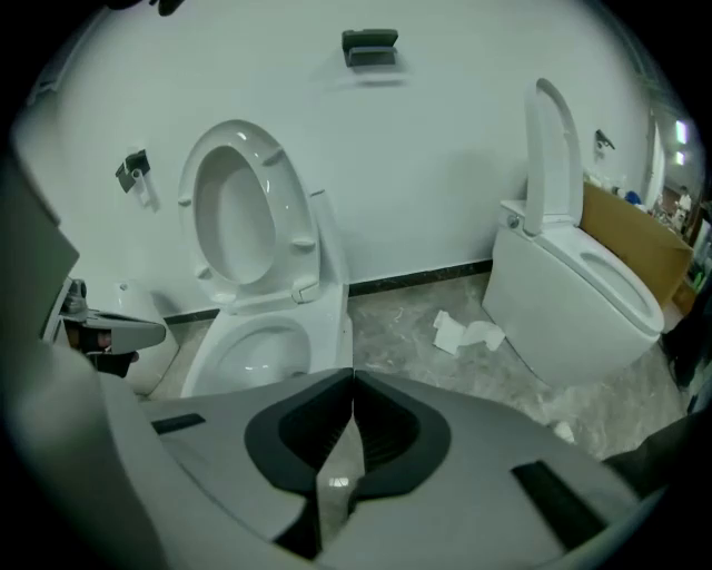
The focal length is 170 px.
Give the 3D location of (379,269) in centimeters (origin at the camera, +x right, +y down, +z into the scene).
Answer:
(12.4, -7.3, 84.7)

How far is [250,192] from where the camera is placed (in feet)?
1.049

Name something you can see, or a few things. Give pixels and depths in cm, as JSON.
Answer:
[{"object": "bowl", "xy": [261, 346], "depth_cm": 44.2}]

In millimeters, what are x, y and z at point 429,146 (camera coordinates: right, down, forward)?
(279, -518, 494)

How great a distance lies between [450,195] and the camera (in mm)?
616

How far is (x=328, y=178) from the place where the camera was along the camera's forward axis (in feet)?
1.843

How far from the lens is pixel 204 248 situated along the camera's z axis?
1.029ft

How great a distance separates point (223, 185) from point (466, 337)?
95.0cm

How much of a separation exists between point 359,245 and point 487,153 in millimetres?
709

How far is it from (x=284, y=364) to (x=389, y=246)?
0.644m

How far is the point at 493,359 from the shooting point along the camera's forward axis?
0.520 metres

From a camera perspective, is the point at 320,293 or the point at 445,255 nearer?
the point at 320,293

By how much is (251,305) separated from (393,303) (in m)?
0.657

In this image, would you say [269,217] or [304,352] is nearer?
[269,217]

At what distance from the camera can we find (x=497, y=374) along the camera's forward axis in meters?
0.472

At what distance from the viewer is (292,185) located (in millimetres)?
282

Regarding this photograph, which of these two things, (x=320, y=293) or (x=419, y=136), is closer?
(x=320, y=293)

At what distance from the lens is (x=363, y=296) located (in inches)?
36.62
